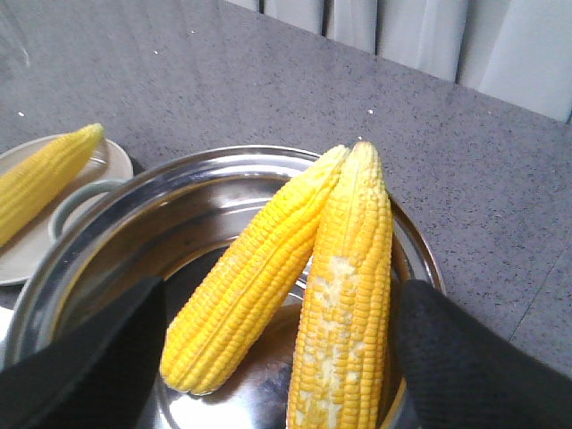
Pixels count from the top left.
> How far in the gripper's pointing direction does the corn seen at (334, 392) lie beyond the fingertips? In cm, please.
The along-axis distance from the fingertips to the corn seen at (334, 392) works out to 8.2 cm.
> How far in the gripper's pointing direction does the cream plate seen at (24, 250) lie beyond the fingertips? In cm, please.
The along-axis distance from the fingertips to the cream plate seen at (24, 250) works out to 30.1 cm.
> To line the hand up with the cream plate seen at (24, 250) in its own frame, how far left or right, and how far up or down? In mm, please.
The sideways and vertical offset from the gripper's axis to the cream plate seen at (24, 250) is 258 mm left and 136 mm down.
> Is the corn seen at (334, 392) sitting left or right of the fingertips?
For alignment with the corn seen at (334, 392), the direction of travel is right.
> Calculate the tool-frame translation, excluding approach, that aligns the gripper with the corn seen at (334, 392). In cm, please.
Aligning the claw with the corn seen at (334, 392) in the gripper's frame takes 2.7 cm right and 10.8 cm down.
